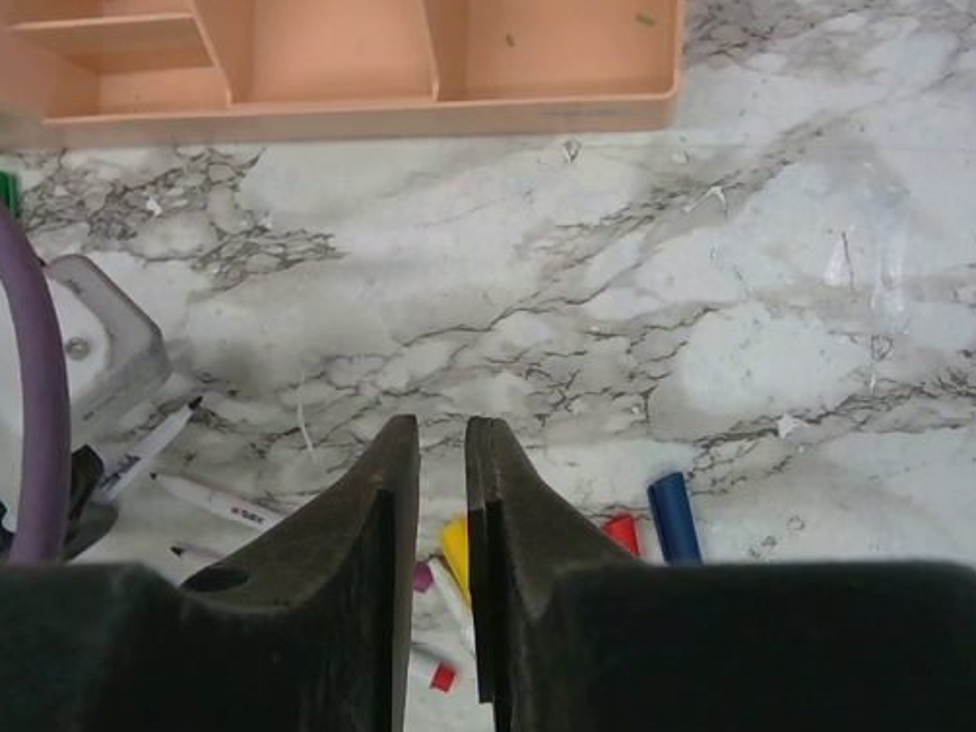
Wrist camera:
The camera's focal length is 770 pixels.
Locate the red cap at (447, 674) first; is the organizer at (45, 4) on its left or right side in the image?
1) right 2) left
2)
Which vertical direction in the frame gets the organizer at (45, 4) over to the red cap at (447, 674)?
1) up 2) down
2)
